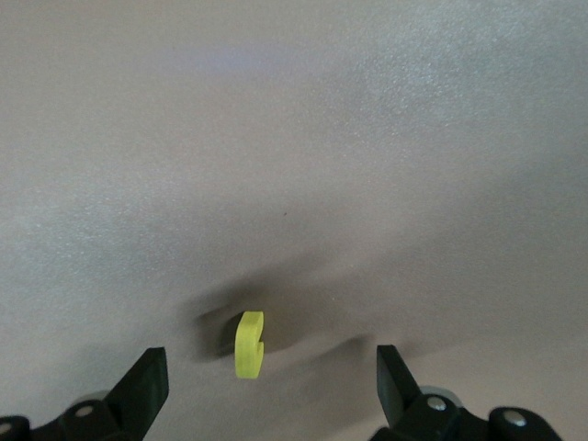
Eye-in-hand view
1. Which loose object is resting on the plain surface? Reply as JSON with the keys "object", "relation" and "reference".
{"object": "small yellow piece", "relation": "on", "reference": "plain grey surface"}
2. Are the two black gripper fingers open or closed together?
The gripper fingers are open, with a wide gap between them.
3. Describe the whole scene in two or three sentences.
A small, curved yellow piece sits on a plain, slightly shiny grey surface and casts soft shadows. Two black gripper fingers with metal screws reach in from the bottom corners, on either side of the piece. The rest of the surface is almost empty.
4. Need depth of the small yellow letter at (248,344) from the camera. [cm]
The distance from the camera to the small yellow letter at (248,344) is 13.7 centimetres.
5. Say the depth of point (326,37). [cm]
The distance from the camera to point (326,37) is 14.1 centimetres.
